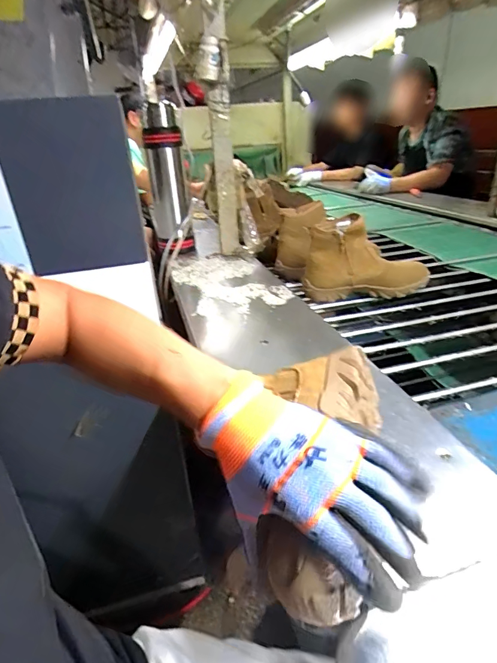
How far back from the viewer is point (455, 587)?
12.36 inches

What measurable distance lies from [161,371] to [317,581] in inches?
7.16

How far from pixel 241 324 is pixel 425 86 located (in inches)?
75.27

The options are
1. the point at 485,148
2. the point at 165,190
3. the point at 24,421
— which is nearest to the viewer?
the point at 24,421

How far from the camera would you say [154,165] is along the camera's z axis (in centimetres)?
126.4

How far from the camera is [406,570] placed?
9.36 inches

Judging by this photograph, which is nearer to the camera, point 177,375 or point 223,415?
point 223,415

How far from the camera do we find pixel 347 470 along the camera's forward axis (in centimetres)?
25.6

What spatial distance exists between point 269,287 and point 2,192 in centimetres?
54.4

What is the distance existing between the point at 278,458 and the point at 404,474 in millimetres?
88

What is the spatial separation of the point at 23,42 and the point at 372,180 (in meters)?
1.835

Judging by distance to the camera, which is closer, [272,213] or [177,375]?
[177,375]

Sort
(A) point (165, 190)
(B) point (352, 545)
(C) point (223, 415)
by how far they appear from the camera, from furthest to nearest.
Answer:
(A) point (165, 190), (C) point (223, 415), (B) point (352, 545)

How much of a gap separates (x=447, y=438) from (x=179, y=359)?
314 mm

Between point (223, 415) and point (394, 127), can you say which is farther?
point (394, 127)

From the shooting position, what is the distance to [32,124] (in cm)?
54.3

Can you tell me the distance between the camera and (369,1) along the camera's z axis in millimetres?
1632

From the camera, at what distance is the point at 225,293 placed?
36.11 inches

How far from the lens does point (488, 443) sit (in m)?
0.444

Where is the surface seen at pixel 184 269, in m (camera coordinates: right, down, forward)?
(-0.179, -0.172, 1.120)

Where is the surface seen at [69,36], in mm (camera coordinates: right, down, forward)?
(-386, -634, 866)

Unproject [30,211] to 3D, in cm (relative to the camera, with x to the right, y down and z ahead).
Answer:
(-31.7, -17.5, 58.5)

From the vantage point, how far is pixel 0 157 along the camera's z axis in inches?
21.66
